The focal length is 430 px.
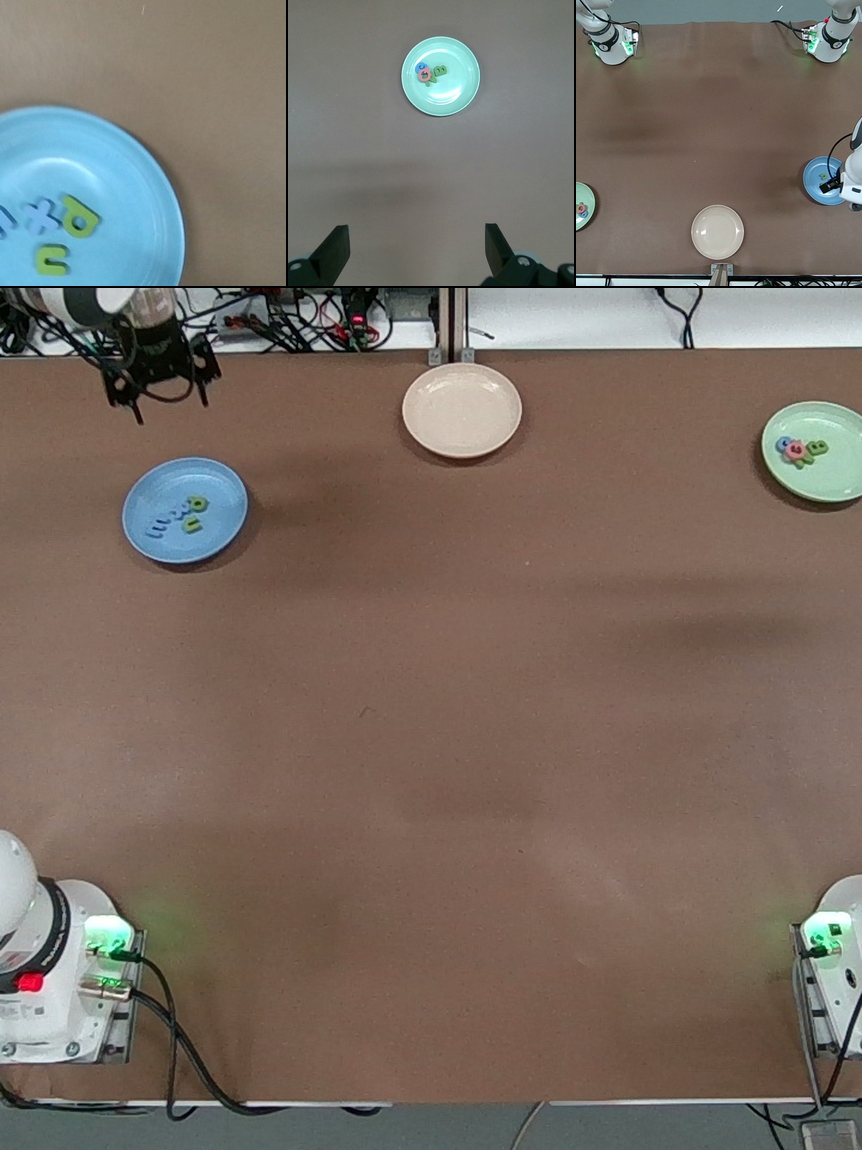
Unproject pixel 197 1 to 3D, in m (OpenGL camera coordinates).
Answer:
(0.039, 0.103, -0.322)

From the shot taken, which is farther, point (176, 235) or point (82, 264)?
point (82, 264)

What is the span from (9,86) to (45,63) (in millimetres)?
34

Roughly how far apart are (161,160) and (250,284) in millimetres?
119

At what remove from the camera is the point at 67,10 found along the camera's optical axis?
12.74 inches

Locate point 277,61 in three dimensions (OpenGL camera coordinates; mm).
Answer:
(97, 59, -325)

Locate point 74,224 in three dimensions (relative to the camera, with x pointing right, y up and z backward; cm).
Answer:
(-5.3, -6.4, -32.5)

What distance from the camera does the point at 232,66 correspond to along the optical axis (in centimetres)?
32.6

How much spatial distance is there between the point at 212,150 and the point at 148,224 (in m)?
0.074

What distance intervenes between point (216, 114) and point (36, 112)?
5.24 inches

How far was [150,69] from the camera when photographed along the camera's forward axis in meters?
0.326

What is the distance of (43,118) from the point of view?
1.018 feet

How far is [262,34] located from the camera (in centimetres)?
32.4

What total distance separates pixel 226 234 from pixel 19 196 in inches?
6.45

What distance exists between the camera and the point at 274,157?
330mm

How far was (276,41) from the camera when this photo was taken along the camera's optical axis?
1.063ft

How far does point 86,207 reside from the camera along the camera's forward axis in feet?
1.064

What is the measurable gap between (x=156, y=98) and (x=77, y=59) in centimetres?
6.7

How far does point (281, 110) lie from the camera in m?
0.328

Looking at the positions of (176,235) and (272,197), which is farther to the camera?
(272,197)
